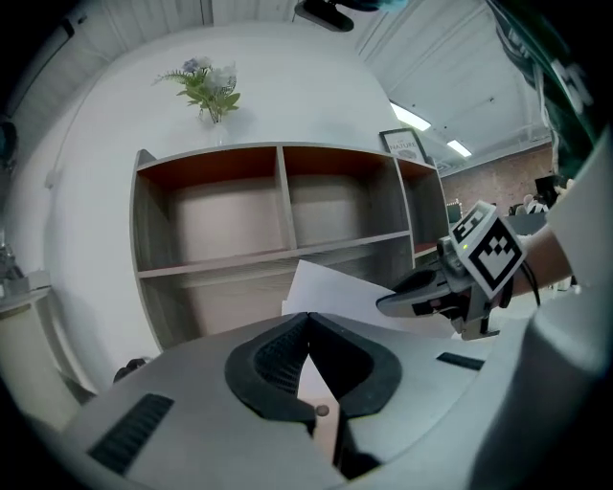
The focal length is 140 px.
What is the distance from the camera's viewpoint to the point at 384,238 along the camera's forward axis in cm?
31.9

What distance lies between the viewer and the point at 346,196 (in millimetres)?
447

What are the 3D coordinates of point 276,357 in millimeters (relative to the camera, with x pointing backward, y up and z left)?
(-68, -64, 17)

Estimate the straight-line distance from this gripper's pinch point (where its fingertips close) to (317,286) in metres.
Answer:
0.100

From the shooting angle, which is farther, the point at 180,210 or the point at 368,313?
the point at 180,210

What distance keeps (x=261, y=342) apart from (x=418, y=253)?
450 millimetres

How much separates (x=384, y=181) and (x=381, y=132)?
32.5 centimetres

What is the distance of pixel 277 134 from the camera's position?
39.1cm

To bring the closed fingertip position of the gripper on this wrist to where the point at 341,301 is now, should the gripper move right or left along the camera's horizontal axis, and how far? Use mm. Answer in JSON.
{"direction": "right", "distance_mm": 42}

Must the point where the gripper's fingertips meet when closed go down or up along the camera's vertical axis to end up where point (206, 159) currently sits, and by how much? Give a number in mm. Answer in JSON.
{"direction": "up", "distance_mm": 227}

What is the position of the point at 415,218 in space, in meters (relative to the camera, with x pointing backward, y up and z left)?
(-0.530, 0.107, -0.461)

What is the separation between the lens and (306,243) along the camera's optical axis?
0.409 m

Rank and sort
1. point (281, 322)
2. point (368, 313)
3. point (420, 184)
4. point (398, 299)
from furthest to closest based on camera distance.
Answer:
1. point (420, 184)
2. point (368, 313)
3. point (398, 299)
4. point (281, 322)

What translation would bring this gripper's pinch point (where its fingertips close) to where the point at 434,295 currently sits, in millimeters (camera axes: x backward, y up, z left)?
(-20, -6, -139)

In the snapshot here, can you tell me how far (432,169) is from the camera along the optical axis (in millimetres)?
411

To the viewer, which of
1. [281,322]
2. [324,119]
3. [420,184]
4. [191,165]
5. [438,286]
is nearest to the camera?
[281,322]

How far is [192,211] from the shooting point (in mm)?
326

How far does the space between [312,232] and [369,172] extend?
286mm

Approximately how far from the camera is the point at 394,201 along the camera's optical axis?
37.7cm

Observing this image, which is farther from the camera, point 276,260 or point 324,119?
point 324,119

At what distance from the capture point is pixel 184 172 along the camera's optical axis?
25.3 cm

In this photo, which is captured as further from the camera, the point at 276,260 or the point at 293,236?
the point at 276,260

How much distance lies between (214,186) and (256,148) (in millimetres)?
182

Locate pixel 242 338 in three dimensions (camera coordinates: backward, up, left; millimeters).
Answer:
(-66, -51, 35)

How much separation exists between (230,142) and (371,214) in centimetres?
51.2

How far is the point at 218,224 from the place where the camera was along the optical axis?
1.134 ft

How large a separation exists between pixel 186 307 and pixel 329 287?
0.394 meters
